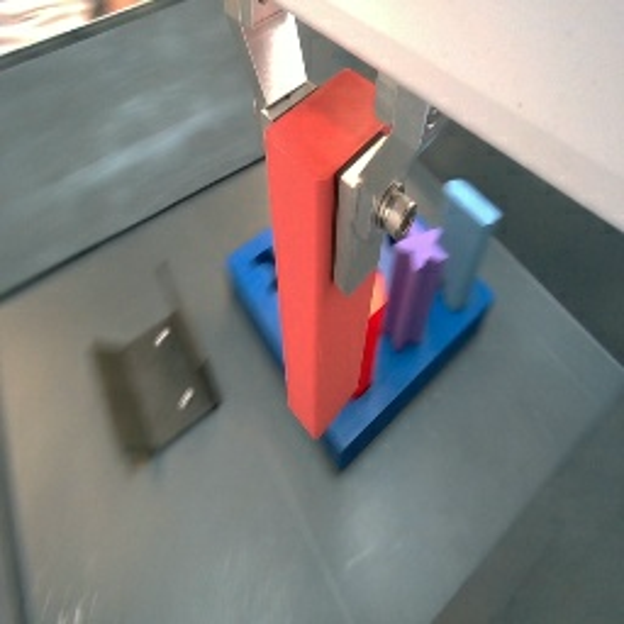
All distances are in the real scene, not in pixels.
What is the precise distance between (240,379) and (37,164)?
0.368 meters

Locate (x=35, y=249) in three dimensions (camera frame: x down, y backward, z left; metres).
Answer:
(-0.065, -0.523, 0.375)

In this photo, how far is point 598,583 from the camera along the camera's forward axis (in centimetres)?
28.6

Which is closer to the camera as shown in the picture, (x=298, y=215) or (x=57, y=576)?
(x=298, y=215)

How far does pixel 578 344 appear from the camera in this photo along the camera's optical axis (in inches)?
18.09

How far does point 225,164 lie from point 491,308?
424 millimetres

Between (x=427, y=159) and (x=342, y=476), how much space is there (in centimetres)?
40.3

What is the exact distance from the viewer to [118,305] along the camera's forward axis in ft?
1.660

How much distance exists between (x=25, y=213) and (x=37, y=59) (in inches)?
6.16

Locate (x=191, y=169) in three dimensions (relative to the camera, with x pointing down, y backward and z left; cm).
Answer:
(-16.6, -59.0, 17.7)

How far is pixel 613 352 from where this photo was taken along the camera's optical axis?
448 mm

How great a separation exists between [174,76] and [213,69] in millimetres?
61

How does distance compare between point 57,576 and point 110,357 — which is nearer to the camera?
point 57,576

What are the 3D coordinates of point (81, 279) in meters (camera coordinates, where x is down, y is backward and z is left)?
(-0.035, -0.528, 0.312)

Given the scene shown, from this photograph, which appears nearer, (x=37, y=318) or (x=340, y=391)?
(x=340, y=391)

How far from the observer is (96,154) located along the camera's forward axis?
1.784 feet

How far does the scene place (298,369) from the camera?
198mm

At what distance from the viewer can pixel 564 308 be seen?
48.3 centimetres

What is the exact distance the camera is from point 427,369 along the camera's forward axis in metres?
0.407

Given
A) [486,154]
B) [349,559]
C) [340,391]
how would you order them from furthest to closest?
[486,154], [349,559], [340,391]

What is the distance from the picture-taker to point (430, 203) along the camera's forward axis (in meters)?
0.575

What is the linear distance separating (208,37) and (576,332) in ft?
1.988

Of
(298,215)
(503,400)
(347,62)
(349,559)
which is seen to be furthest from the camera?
(347,62)
